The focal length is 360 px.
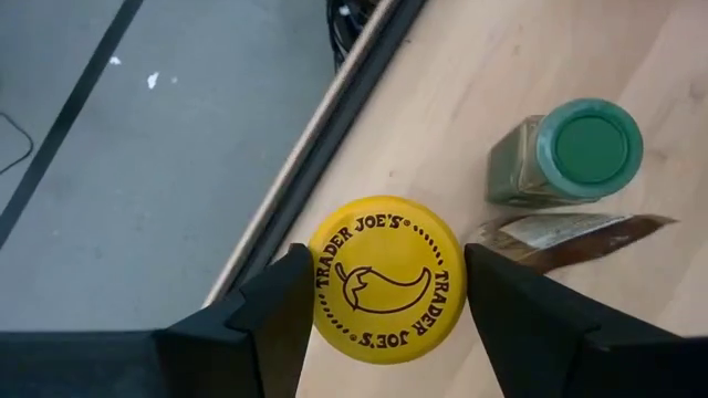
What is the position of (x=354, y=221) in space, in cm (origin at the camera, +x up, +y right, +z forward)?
(-0.5, -0.1, 9.9)

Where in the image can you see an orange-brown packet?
(570,234)

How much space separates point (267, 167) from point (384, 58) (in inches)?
36.05

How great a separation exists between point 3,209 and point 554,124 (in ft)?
5.78

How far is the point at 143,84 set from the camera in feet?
3.98

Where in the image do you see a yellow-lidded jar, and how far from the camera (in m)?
(384, 280), 0.097 m

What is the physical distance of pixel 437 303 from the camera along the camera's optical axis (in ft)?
0.31

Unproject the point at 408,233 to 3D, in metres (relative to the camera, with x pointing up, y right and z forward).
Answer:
(-0.008, 0.014, 0.098)

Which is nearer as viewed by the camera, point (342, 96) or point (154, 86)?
point (342, 96)

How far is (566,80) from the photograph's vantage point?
252mm

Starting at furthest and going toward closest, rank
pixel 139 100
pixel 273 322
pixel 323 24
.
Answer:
pixel 139 100, pixel 323 24, pixel 273 322

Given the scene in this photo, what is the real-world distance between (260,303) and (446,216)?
20.6cm

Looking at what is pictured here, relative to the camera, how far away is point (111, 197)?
3.964 feet

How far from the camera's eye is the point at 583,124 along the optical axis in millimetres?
149

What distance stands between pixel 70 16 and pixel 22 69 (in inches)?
10.31

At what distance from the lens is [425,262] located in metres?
0.10

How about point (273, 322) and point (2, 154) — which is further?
point (2, 154)

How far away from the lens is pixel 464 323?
0.824ft

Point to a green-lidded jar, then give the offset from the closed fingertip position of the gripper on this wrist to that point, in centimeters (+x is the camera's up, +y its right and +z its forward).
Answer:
(570, 152), offset (4.0, 7.9, 3.9)

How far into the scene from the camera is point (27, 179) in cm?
126.7
